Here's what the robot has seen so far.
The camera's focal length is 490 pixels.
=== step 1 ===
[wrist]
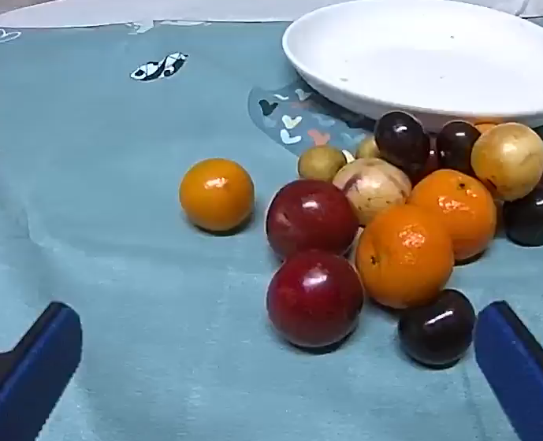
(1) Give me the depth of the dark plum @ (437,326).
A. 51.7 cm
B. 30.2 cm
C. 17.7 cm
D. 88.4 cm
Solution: C.
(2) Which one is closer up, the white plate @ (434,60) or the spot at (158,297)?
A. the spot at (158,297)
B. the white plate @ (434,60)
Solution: A.
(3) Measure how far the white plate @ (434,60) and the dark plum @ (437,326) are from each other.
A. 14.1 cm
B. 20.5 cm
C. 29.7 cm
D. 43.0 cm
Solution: C.
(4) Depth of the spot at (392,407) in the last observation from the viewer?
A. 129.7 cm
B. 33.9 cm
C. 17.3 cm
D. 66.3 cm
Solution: C.
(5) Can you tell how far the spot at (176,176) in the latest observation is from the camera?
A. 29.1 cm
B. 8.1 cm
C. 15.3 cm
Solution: A.
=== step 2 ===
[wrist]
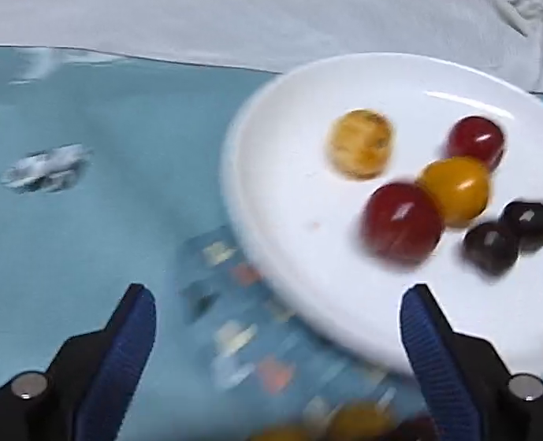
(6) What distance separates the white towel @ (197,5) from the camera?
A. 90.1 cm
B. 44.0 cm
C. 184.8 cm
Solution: B.
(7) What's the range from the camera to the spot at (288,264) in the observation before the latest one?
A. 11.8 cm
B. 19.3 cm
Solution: B.
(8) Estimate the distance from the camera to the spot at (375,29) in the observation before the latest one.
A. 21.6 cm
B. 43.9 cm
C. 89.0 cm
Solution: B.
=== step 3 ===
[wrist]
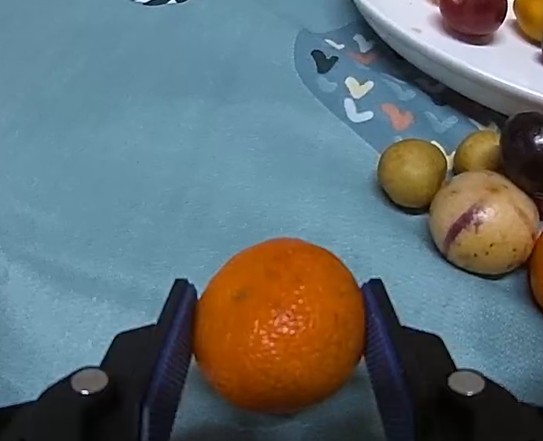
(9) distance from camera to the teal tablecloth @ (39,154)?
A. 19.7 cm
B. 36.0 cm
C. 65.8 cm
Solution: A.
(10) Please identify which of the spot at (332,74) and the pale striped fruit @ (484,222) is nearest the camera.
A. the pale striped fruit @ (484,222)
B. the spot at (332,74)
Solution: A.
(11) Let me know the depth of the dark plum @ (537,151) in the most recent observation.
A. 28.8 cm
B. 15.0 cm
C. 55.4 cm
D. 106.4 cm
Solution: B.
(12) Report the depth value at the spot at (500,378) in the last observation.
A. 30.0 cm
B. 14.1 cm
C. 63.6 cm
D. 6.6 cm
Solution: B.
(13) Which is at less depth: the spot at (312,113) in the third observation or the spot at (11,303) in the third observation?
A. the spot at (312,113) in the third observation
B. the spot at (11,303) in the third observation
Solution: B.
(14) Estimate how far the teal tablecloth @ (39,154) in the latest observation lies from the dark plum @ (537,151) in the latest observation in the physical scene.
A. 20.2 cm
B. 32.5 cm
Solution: A.
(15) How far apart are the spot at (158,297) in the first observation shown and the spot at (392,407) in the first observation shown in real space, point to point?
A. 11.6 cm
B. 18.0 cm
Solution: A.
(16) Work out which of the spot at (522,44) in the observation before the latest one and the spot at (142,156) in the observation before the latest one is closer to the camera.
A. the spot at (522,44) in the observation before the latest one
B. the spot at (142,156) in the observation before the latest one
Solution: B.
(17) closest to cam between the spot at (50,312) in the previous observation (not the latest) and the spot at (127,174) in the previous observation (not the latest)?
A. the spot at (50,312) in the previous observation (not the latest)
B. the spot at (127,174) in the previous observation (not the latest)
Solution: A.
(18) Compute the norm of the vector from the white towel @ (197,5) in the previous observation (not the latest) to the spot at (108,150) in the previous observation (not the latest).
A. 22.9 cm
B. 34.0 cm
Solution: A.
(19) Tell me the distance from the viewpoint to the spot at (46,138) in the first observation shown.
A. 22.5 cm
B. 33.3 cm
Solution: B.
